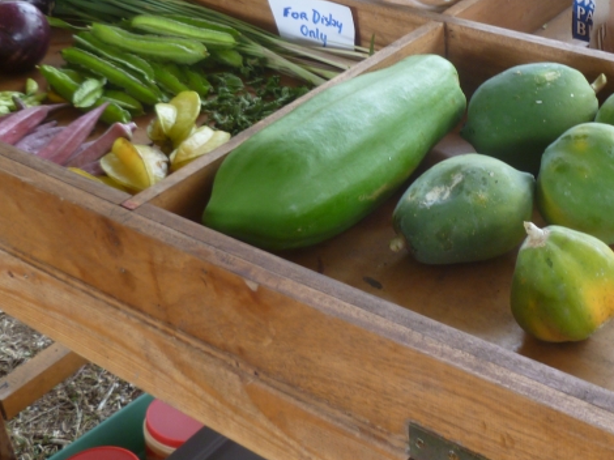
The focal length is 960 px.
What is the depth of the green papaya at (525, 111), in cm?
115.0
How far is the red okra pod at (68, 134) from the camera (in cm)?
136.1
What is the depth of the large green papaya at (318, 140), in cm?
106.1
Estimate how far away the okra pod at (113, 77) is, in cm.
151.2
